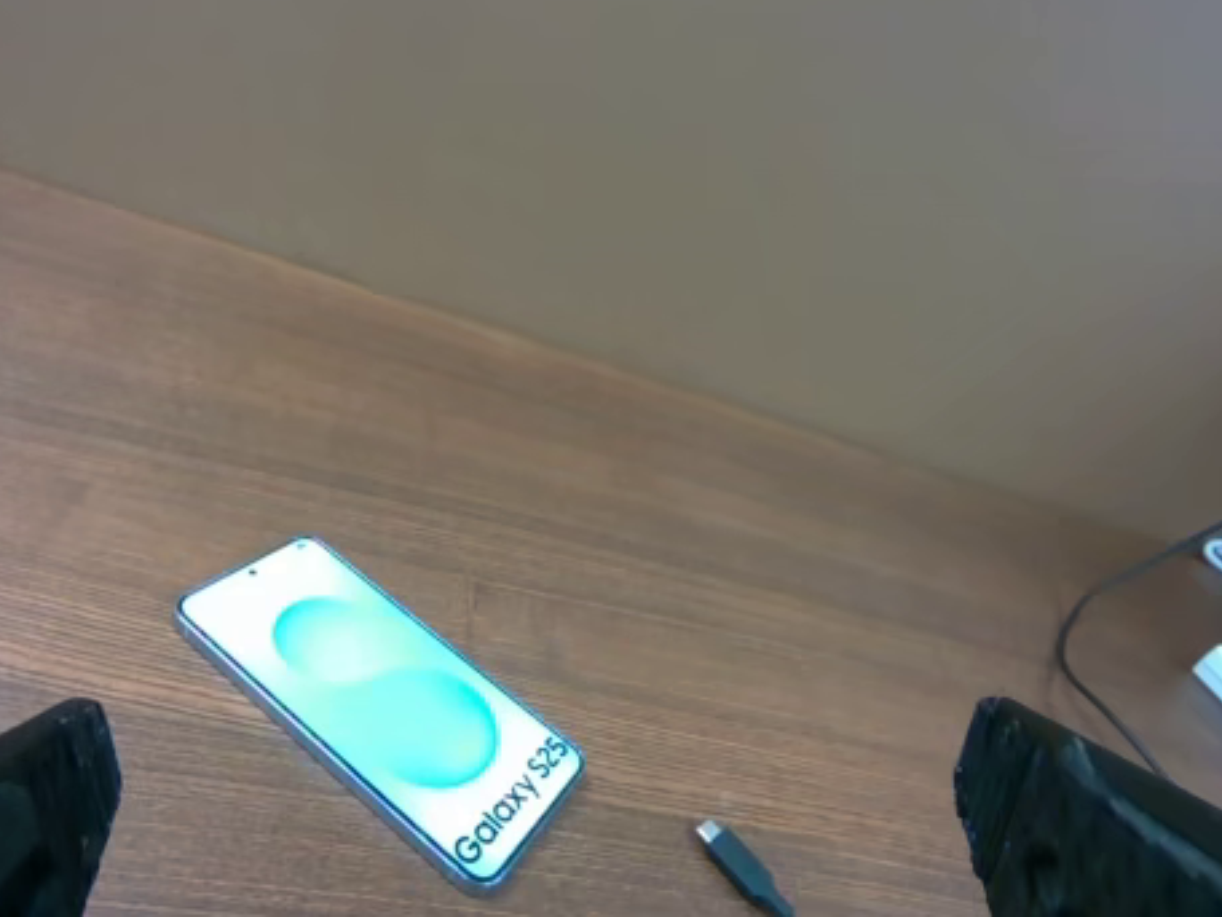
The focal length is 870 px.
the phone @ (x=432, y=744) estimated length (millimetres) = 147
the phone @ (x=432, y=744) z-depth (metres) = 0.302
